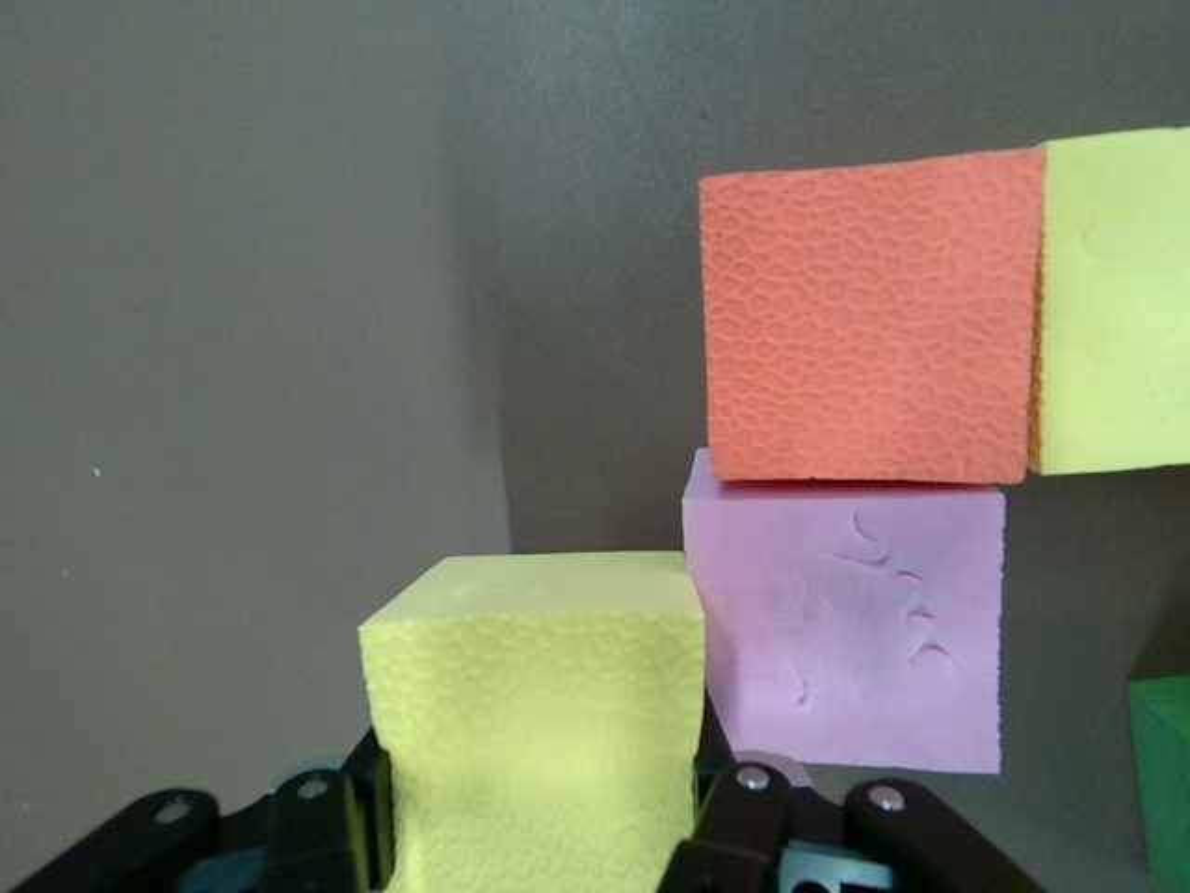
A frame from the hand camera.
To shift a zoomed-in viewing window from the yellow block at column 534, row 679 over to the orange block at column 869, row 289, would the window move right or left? right
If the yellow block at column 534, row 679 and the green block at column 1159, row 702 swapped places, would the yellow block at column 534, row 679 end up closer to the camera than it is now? no
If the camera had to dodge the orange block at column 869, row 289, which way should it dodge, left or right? left
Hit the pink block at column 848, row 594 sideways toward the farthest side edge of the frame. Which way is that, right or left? left
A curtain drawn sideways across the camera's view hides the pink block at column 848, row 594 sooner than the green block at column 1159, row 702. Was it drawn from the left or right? left
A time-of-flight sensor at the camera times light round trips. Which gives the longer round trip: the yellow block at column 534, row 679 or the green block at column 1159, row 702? the green block
